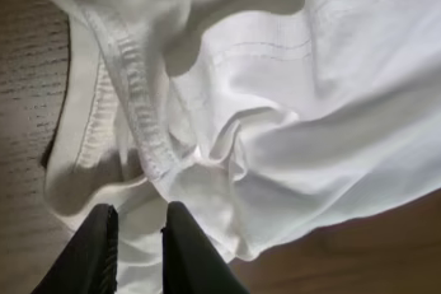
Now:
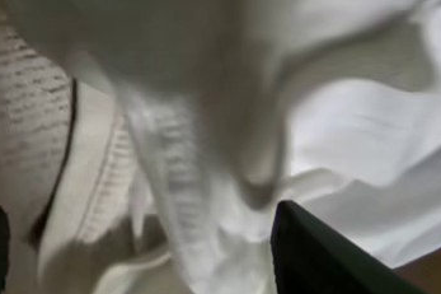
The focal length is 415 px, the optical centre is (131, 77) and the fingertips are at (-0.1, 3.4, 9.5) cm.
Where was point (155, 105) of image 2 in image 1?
[114, 31]
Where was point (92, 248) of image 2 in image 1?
[88, 173]
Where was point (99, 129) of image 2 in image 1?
[88, 68]
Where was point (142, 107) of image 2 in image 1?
[107, 35]
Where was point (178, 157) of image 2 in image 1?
[134, 73]
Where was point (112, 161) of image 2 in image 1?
[99, 96]
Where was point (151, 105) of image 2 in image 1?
[112, 31]
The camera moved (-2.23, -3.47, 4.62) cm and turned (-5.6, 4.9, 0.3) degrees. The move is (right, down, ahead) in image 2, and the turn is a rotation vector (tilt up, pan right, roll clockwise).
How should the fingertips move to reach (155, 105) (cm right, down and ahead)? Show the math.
In image 1: (114, 31)
Lens distortion: small
Without the rotation = (114, 31) rotated by (5.6, -4.9, -0.3) degrees = (77, -11)
Parallax in y = -11 − 105 = -116 px
Pixels from centre = -11 − 77 = -88 px
Depth = (focal length × move down − pixels from centre × move ahead) ÷ parallax = (415 × (-3.47) − (-88) × 4.62) ÷ (-116) = (-1440.05 − (-406.56)) ÷ (-116) = -1033.49 ÷ (-116) = 8.9 cm
Right of the camera = (x − centre x) × depth ÷ focal length = (155 − 131) × 8.9 ÷ 415 = 0.5 cm
Down from the camera = (y − centre y) × depth ÷ focal length = (105 − 77) × 8.9 ÷ 415 = 0.6 cm
Offset = (right, down, depth) − fingertips = (0.5, 0.6, 8.9) − (-0.1, 3.4, 9.5) = (0.6, -2.8, -0.6) cm
Between the fingers? no
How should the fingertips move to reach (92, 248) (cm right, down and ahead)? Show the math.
In image 1: (88, 173)
Lens distortion: small
Without the rotation = (88, 173) rotated by (5.6, -4.9, -0.3) degrees = (53, 132)
Parallax in y = 132 − 248 = -116 px
Pixels from centre = 132 − 77 = 55 px
Depth = (focal length × move down − pixels from centre × move ahead) ÷ parallax = (415 × (-3.47) − 55 × 4.62) ÷ (-116) = (-1440.05 − 254.1) ÷ (-116) = -1694.15 ÷ (-116) = 14.6 cm
Right of the camera = (x − centre x) × depth ÷ focal length = (92 − 131) × 14.6 ÷ 415 = -1.4 cm
Down from the camera = (y − centre y) × depth ÷ focal length = (248 − 77) × 14.6 ÷ 415 = 6.0 cm
Offset = (right, down, depth) − fingertips = (-1.4, 6.0, 14.6) − (-0.1, 3.4, 9.5) = (-1.3, 2.6, 5.1) cm
Between the fingers? no
